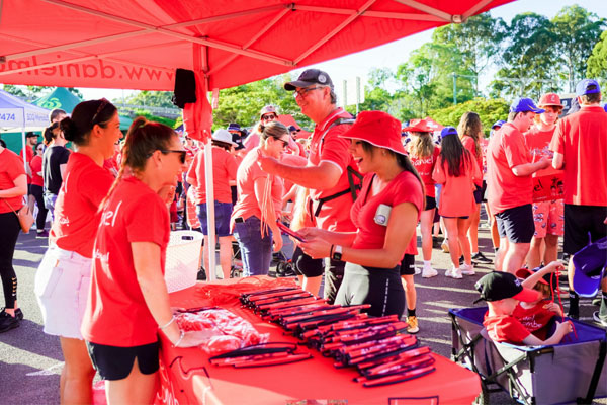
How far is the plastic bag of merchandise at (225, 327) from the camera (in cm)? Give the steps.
Edge pixels: (175, 316), (268, 338)
Physical size: about 39.5 cm
Size in the image = sqrt((268 - 175)^2 + (338 - 316)^2) = 96 px
Focal length: about 490 px
Depth = focal length * physical size / size in the image = 490 * 39.5 / 96 = 201.6 cm
